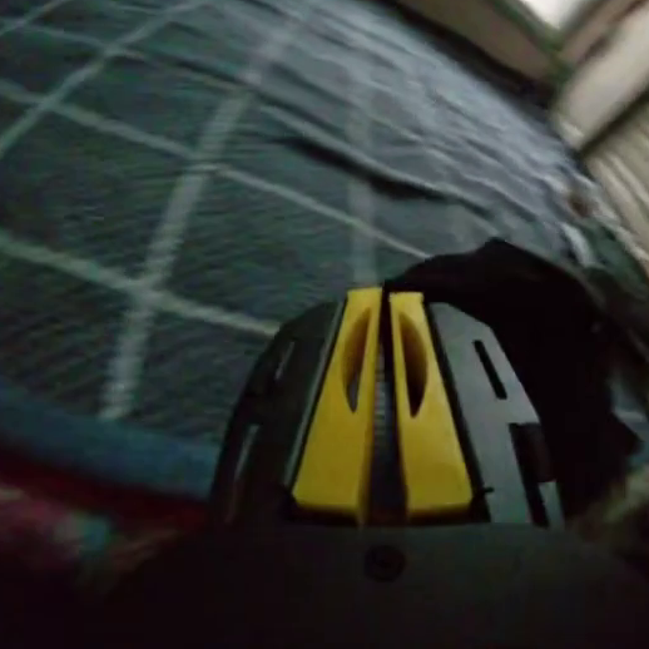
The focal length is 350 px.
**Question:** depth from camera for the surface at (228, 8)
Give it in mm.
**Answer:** 649 millimeters from the camera.

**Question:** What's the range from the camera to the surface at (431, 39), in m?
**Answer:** I'd say 1.596 meters.

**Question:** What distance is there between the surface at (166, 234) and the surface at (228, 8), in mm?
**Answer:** ~766 millimeters

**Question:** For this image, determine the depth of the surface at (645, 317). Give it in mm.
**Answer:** Roughly 689 millimeters from the viewpoint.

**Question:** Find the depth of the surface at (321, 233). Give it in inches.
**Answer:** Depth: 16.7 inches.

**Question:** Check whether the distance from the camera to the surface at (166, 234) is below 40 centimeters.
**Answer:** yep

